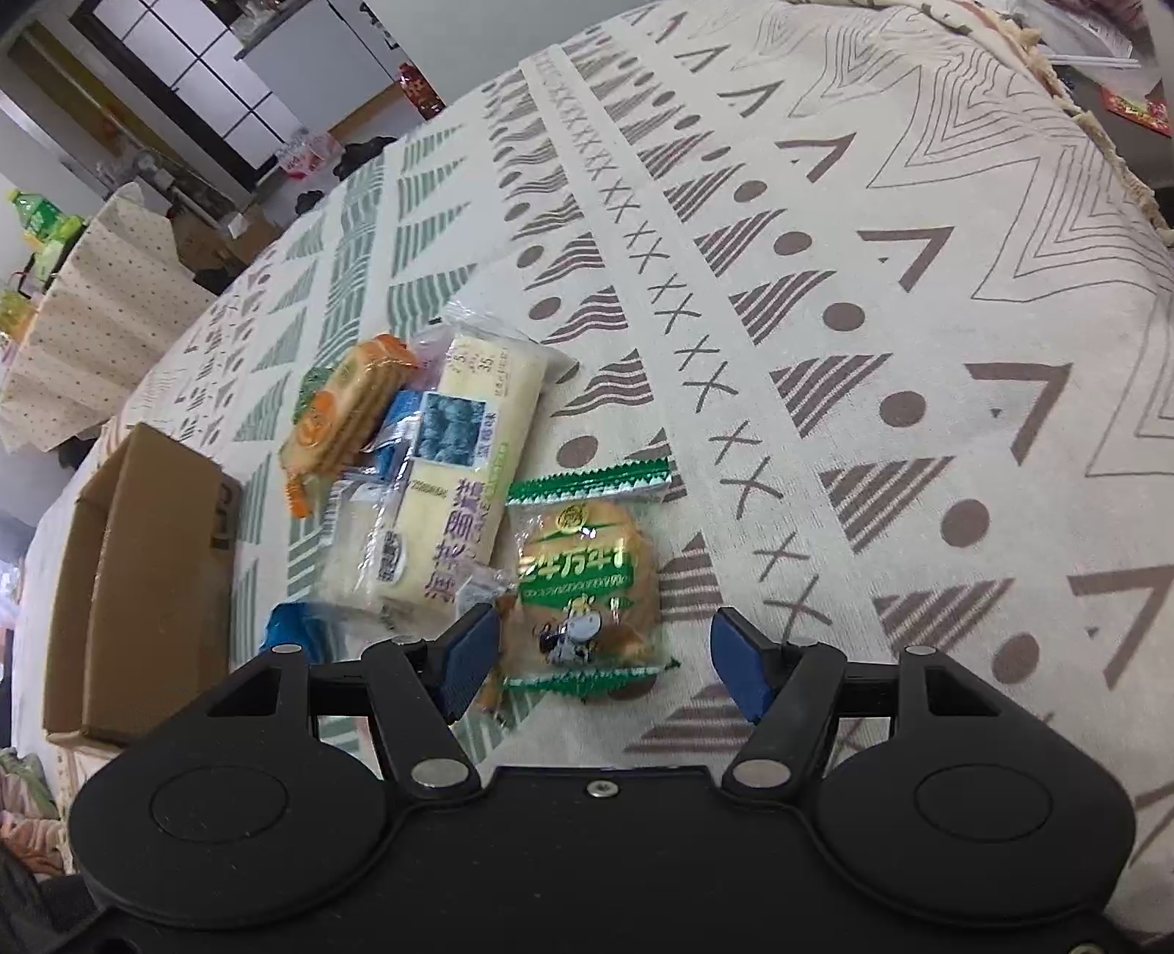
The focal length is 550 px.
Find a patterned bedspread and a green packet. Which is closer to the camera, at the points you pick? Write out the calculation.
Patterned bedspread: at (829, 263), depth ≈ 19.7 cm
Green packet: at (585, 621), depth ≈ 15.9 cm
Depths: 15.9 < 19.7
Closer to the camera: green packet
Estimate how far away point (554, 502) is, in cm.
19.1
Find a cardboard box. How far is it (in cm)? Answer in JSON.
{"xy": [144, 588], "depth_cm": 21.7}
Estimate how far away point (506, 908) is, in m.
0.037
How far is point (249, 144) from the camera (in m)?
2.193
